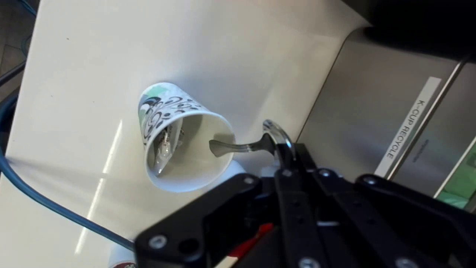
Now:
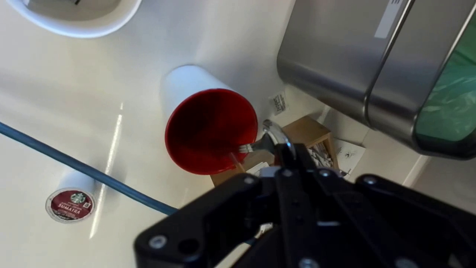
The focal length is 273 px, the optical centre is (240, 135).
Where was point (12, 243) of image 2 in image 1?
out of view
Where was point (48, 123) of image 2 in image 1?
[108, 205]
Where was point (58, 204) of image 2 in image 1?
out of view
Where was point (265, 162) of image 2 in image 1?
hidden
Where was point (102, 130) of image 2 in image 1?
[148, 209]
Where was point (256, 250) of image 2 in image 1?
on the gripper
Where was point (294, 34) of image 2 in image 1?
[307, 138]
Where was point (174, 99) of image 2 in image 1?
hidden
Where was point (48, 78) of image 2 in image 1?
[115, 173]
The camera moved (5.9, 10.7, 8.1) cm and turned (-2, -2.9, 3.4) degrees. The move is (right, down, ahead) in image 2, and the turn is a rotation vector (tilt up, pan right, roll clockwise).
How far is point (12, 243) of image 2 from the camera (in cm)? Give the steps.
Same point in image 1: out of view, so can't triangulate
Estimated depth ≈ 35.2 cm
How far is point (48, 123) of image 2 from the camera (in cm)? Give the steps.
Same point in image 1: (108, 205)
Lens distortion: small
Without the rotation = (108, 205) rotated by (2, 2.9, -3.4) degrees = (130, 201)
Parallax in x = 130 − 48 = 82 px
Pixels from centre = 130 − 240 = -110 px
Depth = (focal length × move right − pixels from centre × move ahead) ÷ parallax = (273 × 5.9 − (-110) × 8.1) ÷ 82 = (1610.7 − (-891)) ÷ 82 = 2501.7 ÷ 82 = 30.5 cm
